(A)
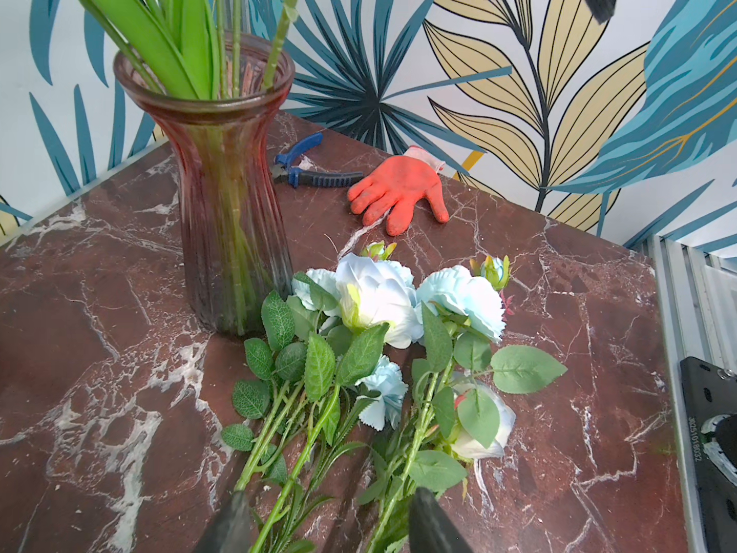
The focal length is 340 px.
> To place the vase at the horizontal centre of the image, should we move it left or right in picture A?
right
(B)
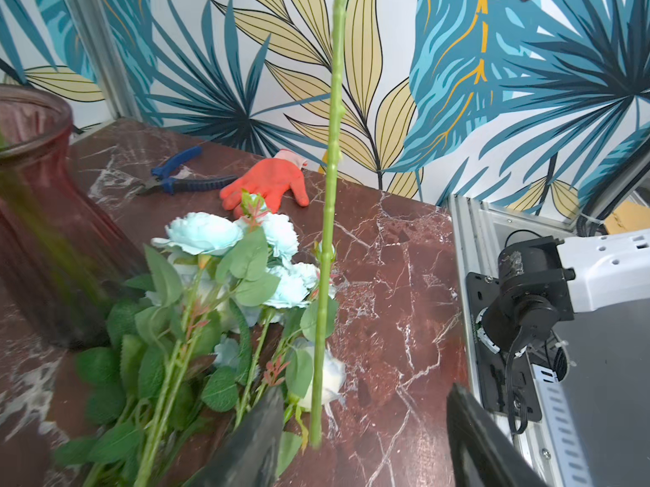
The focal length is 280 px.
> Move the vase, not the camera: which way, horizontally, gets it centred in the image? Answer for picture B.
right
